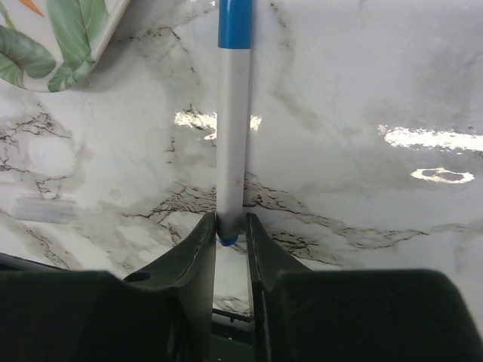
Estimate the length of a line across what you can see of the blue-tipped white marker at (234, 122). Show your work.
Actual size ≈ 1.3 cm
Endpoints: (217, 122), (247, 123)
Size in the image = √((247 − 217)² + (123 − 122)²) = 30 px
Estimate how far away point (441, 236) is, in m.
0.128
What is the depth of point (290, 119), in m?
0.125
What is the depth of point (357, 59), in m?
0.108
